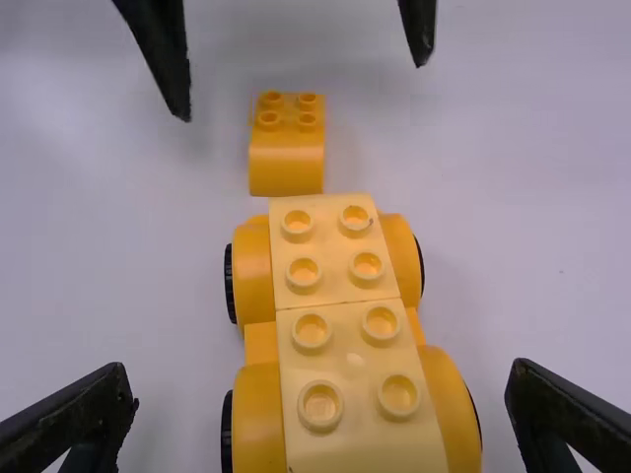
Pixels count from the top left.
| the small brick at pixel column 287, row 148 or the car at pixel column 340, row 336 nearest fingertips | The car. |
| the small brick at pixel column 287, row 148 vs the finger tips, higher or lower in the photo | Higher. |
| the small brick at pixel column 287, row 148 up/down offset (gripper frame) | Up by 38 mm. |
